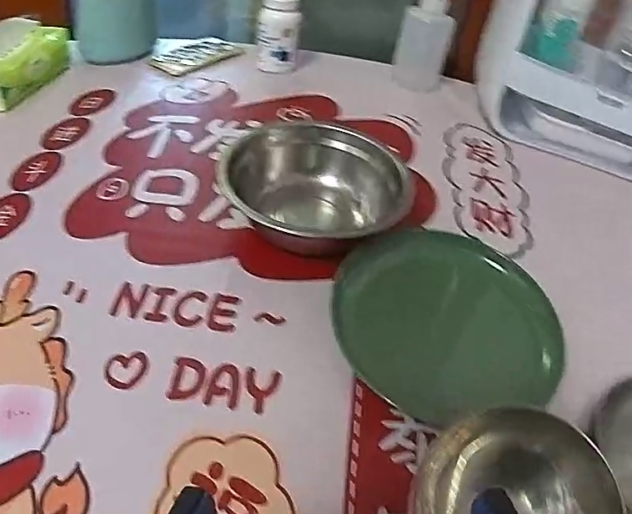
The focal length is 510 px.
Depth to the point at <137, 313>, please. Give it in millimeters.
Answer: 350 mm.
How far off is the point at <216, 40> from whoever took this picture? Give it in millimeters.
Answer: 678 mm.
Checking: how far is the point at <265, 157> from my camera right now? Give it in millimeters.
Answer: 435 mm.
Camera-to-point at <60, 12> range? Give it in millimeters.
Answer: 679 mm.
How far is the point at <77, 91> from where the picture was taken? Give it in millimeters.
Answer: 572 mm.
Say how far the point at <77, 91> is from the point at <327, 419>. Give it in millimeters.
Answer: 512 mm.
How far off is the point at <137, 313> from the point at <60, 12>? Give it in millimeters.
Answer: 618 mm.
If I'm looking through this camera, how far away is the point at <71, 419>? Give it in millimeters.
Answer: 287 mm.
